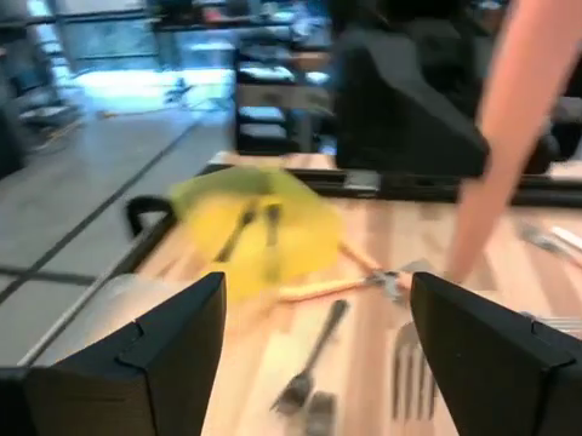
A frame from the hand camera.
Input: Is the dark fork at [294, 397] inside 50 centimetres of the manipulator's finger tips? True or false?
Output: true
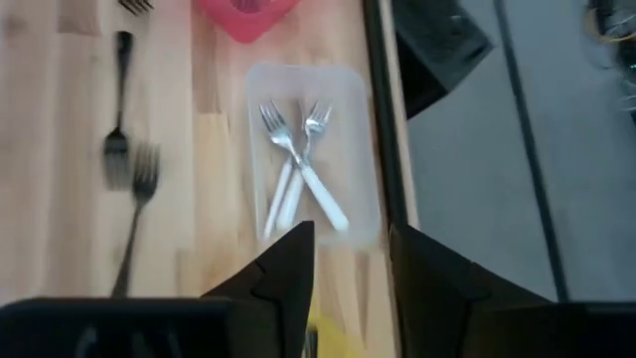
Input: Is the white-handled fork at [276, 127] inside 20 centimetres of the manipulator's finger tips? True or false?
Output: false
